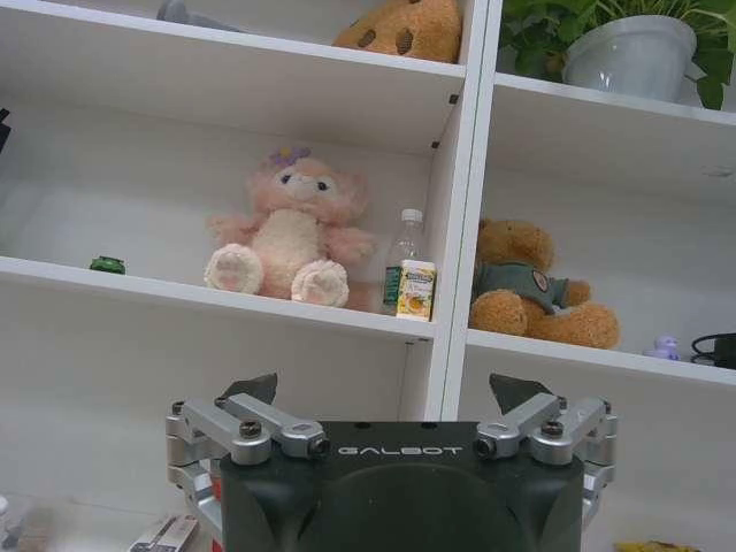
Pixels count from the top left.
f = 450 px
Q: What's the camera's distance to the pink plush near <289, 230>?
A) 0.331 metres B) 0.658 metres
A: B)
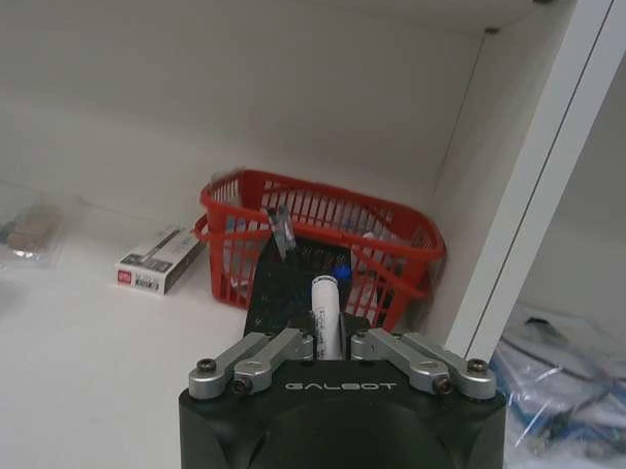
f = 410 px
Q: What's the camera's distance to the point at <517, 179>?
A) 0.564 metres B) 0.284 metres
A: B)
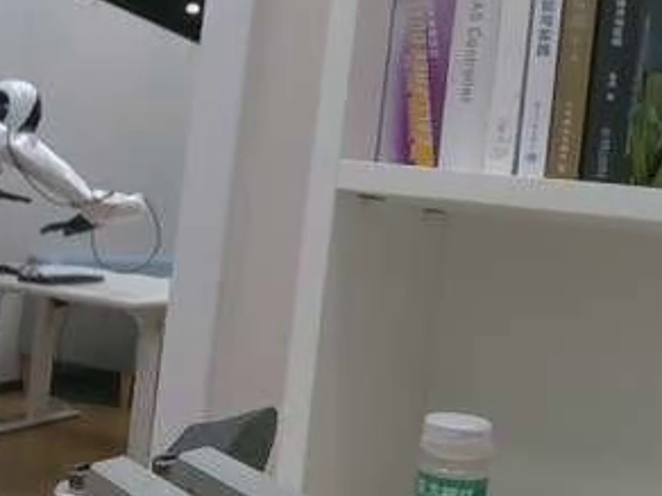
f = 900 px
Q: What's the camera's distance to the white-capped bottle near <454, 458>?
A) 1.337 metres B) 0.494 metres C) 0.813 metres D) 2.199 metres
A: B)
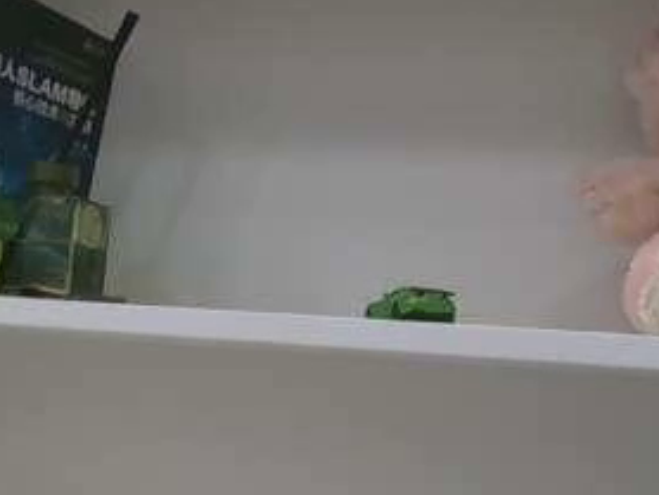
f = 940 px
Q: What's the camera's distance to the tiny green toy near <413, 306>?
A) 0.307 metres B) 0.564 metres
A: B)
